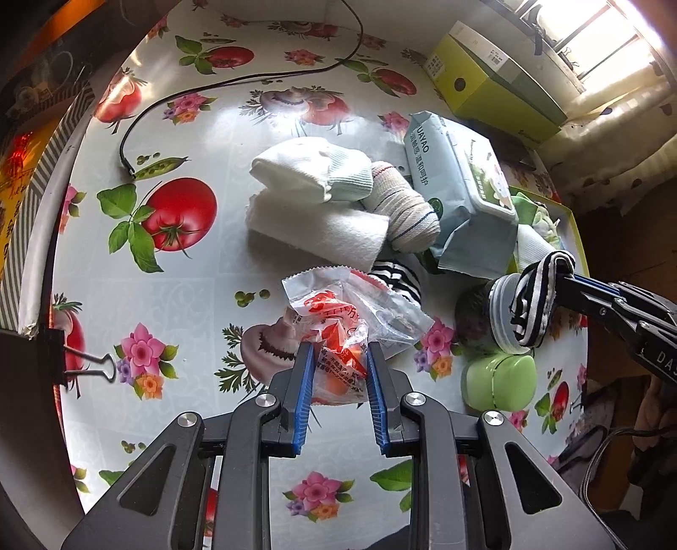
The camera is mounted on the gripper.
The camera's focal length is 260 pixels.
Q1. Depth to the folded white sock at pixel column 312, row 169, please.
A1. 15.2 cm

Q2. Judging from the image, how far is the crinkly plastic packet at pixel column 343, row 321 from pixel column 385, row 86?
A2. 34.6 cm

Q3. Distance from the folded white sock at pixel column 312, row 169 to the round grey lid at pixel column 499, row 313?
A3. 17.3 cm

